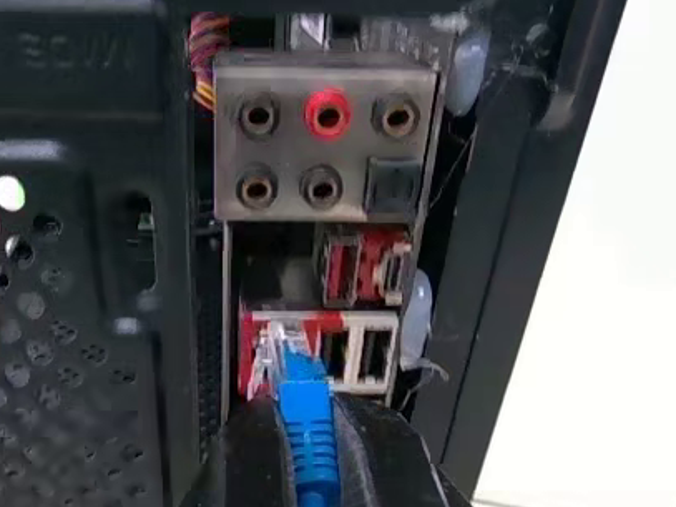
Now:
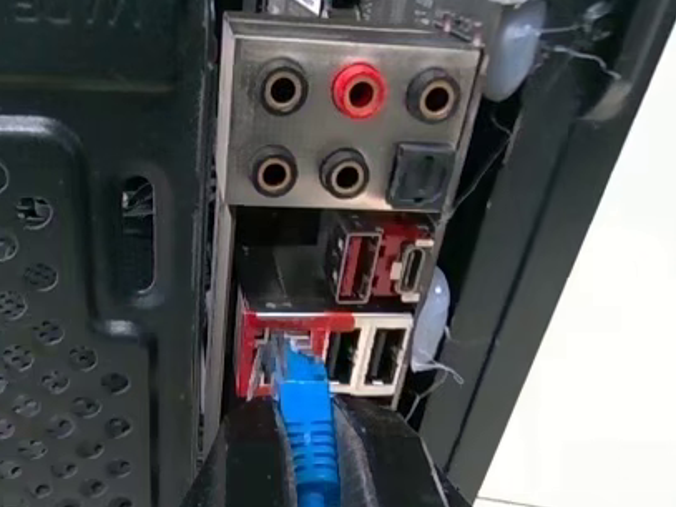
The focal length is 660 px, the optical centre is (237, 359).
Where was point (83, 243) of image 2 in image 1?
[91, 250]
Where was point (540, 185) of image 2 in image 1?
[505, 190]
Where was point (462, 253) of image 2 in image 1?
[437, 256]
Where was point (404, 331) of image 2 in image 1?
[391, 331]
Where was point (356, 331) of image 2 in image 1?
[345, 332]
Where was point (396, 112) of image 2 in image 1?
[362, 131]
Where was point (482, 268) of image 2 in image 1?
[456, 268]
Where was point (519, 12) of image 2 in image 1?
[466, 36]
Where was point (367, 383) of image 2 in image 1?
[360, 381]
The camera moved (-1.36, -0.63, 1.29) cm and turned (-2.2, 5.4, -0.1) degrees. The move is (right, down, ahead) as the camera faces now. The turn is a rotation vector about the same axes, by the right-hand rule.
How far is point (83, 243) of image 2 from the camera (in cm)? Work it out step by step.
Match in image 1: (91, 250)
Lens distortion: small
Without the rotation = (91, 250) rotated by (2.2, -5.4, 0.1) degrees = (23, 220)
Disparity in x = 23 - 83 = -60 px
Pixels from centre = 23 - 237 = -214 px
Depth = (focal length · move right - pixels from centre · move ahead) / disparity = (660 · (-1.36) - (-214) · 1.29) / (-60) = (-897.6 - (-276.06)) / (-60) = -621.54 / (-60) = 10.4 cm
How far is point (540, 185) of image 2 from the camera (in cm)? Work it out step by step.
Match in image 1: (505, 190)
Lens distortion: small
Without the rotation = (505, 190) rotated by (2.2, -5.4, 0.1) degrees = (438, 169)
Disparity in x = 438 - 540 = -102 px
Pixels from centre = 438 - 237 = 201 px
Depth = (focal length · move right - pixels from centre · move ahead) / disparity = (660 · (-1.36) - 201 · 1.29) / (-102) = (-897.6 - 259.29) / (-102) = -1156.89 / (-102) = 11.3 cm
